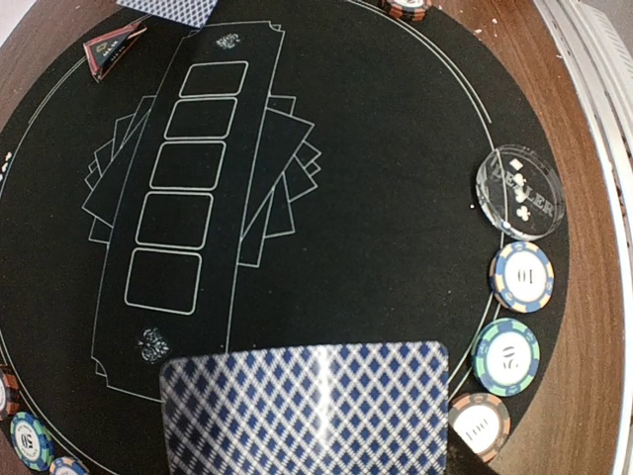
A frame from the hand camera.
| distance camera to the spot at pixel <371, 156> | 18.6 cm. |
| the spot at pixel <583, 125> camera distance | 19.9 cm. |
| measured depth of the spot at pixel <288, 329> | 16.1 cm. |
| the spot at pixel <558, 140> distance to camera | 19.4 cm. |
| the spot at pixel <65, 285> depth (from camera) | 16.7 cm. |
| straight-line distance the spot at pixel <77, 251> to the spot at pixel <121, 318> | 5.8 cm. |
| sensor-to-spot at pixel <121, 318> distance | 16.2 cm. |
